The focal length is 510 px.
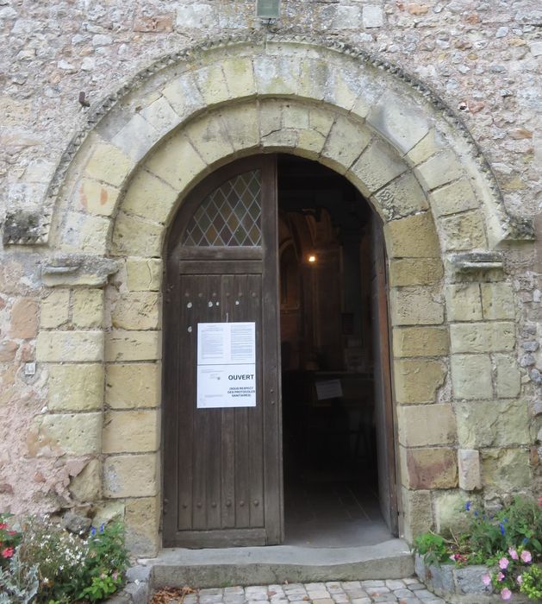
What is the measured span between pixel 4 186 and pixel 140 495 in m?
2.23

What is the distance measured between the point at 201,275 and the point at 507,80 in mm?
2638

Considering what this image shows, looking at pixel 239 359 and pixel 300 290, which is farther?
pixel 300 290

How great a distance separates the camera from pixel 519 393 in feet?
11.3

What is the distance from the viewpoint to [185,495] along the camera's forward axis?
360cm

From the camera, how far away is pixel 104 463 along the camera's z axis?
3.31 metres

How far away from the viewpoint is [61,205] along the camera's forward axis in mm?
3438

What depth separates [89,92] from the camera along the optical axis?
11.7 ft

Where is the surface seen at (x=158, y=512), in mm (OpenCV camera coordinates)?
(-741, 1393, 3404)

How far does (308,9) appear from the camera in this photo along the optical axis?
12.3ft

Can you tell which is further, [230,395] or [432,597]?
[230,395]

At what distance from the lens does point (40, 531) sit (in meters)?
2.89

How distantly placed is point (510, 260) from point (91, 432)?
9.88 feet

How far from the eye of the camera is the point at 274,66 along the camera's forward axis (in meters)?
3.65

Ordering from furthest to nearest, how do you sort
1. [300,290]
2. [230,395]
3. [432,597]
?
[300,290] > [230,395] > [432,597]

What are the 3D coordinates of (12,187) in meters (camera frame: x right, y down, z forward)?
(-1.73, -0.77, 3.45)

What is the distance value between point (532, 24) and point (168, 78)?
8.83 feet

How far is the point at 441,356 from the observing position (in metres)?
3.53

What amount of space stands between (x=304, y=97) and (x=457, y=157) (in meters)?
1.15

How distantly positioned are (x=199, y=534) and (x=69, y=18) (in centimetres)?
373

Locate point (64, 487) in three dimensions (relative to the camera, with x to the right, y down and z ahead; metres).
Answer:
(-1.28, 1.15, 3.19)

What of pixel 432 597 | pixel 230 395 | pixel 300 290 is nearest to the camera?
pixel 432 597
